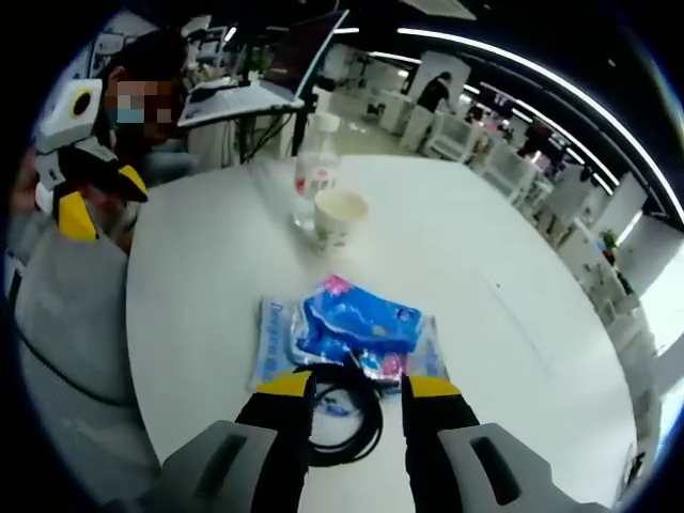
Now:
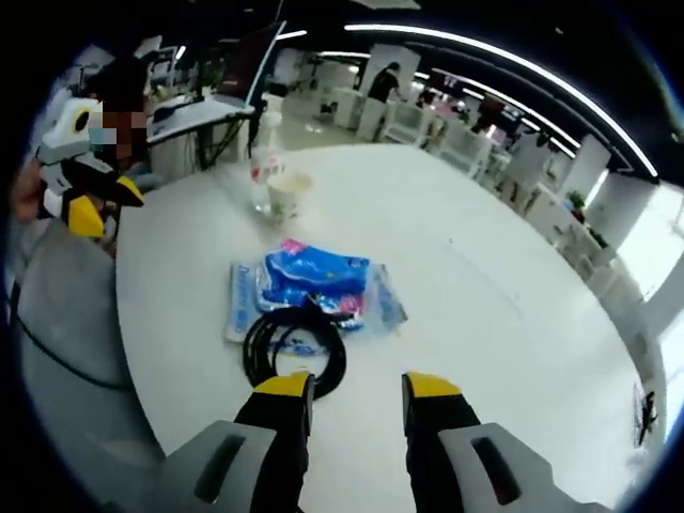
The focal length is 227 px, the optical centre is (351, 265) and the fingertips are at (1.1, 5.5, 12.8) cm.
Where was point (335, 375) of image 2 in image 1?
[366, 440]
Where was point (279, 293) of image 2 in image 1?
[316, 344]
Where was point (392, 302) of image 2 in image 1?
[438, 365]
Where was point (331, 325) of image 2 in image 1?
[371, 390]
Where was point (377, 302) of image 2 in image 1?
[423, 365]
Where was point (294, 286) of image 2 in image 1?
[334, 338]
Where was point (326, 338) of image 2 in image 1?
[362, 400]
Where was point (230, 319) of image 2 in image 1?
[256, 366]
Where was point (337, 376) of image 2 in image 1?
[368, 443]
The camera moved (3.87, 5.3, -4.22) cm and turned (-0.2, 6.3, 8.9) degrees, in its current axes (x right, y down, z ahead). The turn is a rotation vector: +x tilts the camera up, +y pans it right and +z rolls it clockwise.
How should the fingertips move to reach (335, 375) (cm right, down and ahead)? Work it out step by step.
Match in image 1: (366, 440)
Lens distortion: too large to triangulate
Depth ≈ 21.4 cm
Right of the camera ≈ -1.6 cm
Down from the camera ≈ 11.3 cm
From the fingertips = (right, down, depth) - fingertips = (-1.6, 11.3, 21.4) - (1.1, 5.5, 12.8) = (-2.7, 5.8, 8.6) cm
Would the fingertips close on that exact spot? no
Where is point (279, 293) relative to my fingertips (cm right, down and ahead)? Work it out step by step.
Match in image 1: (316, 344)
Lens distortion: small
Corrected for the turn = (316, 344) rotated by (0.2, -6.3, -8.9) degrees = (303, 351)
Shift in y = 351 - 293 = 58 px
Pixels from centre = 351 - 265 = 86 px
Depth = (focal length × move down - pixels from centre × move ahead) / shift = (227 × 5.3 - 86 × (-4.22)) / 58 = (1203.1 - (-362.92)) / 58 = 1566.02 / 58 = 27.0 cm
Right of the camera ≈ -8.9 cm
Down from the camera ≈ 3.5 cm
From the fingertips = (right, down, depth) - fingertips = (-8.9, 3.5, 27.0) - (1.1, 5.5, 12.8) = (-10.0, -2.0, 14.2) cm
Would the fingertips close on that exact spot? no
